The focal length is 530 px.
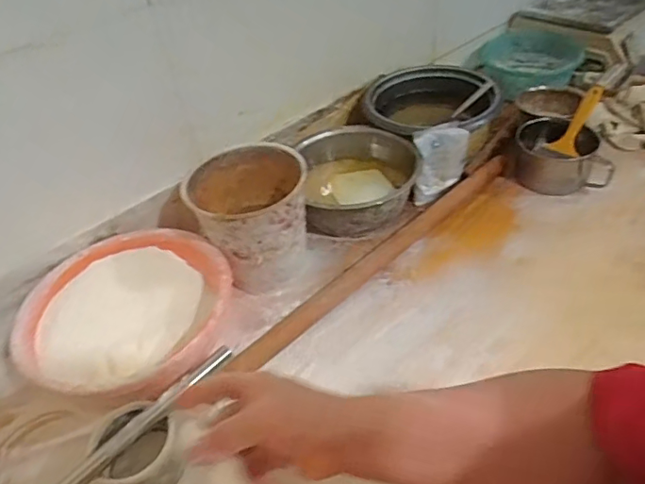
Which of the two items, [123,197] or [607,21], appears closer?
[123,197]

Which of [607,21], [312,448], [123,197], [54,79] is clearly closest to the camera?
[312,448]

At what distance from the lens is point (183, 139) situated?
0.793 m

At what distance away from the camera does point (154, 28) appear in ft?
2.269

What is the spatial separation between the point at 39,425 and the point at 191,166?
0.411 meters

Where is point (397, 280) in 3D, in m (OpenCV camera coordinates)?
(0.115, 0.059, 0.800)

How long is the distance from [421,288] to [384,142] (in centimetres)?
26.3

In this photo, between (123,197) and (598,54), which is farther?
(598,54)

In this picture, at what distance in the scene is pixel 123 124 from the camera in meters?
0.745

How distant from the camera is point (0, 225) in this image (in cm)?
73.7

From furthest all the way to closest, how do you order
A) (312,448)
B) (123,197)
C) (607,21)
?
1. (607,21)
2. (123,197)
3. (312,448)

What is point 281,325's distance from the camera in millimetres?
737

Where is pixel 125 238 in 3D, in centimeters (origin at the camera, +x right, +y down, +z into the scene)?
(-29.0, -0.6, 78.5)

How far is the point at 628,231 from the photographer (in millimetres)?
799

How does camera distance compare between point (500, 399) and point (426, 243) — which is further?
point (426, 243)

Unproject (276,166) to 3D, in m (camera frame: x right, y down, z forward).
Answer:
(-0.068, -0.113, 0.788)

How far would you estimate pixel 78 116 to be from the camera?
71.4 centimetres

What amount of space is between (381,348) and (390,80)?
50.6 cm

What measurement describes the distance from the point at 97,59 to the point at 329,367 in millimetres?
496

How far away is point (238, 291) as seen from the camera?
82.2 centimetres

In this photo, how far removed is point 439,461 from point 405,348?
0.327 metres

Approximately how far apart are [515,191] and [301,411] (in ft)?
2.032

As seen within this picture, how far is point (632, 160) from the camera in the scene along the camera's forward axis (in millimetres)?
874
